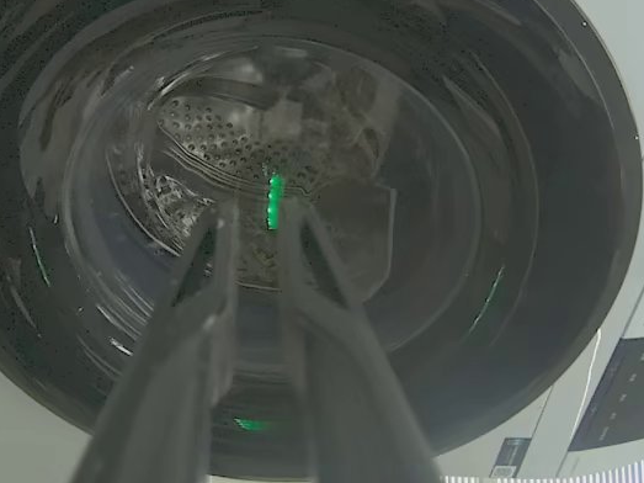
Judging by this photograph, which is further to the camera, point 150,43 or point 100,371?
point 100,371

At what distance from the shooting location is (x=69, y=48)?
350 mm

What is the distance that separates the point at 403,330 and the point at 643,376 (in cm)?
24.9

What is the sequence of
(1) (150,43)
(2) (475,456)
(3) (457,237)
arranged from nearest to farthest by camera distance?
1. (1) (150,43)
2. (3) (457,237)
3. (2) (475,456)

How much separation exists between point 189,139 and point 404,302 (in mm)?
219

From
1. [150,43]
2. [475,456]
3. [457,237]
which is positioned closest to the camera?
[150,43]

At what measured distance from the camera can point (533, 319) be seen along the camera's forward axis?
1.541 feet

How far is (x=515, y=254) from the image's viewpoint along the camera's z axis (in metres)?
0.448

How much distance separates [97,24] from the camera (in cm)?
34.0

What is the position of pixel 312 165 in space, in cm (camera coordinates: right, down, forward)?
(-0.8, -6.0, 46.9)

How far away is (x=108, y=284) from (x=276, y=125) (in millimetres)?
194

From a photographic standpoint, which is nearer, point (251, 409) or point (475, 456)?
point (251, 409)

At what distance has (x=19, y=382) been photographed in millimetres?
504

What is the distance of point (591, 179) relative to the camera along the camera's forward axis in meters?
0.401

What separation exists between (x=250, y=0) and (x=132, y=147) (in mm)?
166

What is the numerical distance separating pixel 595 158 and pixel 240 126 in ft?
0.795

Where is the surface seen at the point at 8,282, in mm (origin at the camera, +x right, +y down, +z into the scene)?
(-243, 33, 453)

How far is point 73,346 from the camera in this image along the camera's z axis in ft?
1.630

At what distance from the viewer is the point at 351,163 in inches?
18.29

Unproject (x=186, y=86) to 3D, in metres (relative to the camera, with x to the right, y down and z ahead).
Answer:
(-0.096, -0.110, 0.412)

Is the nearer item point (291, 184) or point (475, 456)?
point (291, 184)

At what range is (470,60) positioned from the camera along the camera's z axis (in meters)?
0.358

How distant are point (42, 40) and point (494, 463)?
1.954 ft
